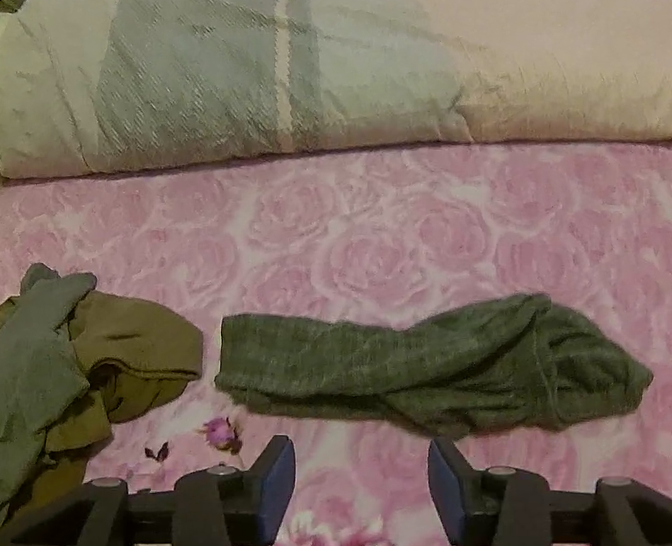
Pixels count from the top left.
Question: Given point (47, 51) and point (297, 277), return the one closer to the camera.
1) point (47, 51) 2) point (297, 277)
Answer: 2

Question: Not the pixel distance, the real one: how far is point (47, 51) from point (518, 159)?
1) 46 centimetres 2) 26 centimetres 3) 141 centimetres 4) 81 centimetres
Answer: 4

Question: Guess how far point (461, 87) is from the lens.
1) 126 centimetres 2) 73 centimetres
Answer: 2

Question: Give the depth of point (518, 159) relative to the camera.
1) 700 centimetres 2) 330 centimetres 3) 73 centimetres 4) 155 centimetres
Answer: 3

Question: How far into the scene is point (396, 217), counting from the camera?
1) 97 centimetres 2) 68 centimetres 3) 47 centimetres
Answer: 2

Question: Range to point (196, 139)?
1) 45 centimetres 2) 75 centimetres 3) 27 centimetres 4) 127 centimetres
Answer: 2

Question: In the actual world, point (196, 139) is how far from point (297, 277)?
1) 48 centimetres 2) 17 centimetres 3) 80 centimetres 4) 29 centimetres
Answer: 4

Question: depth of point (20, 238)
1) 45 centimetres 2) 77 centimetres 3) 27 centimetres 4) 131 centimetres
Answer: 2

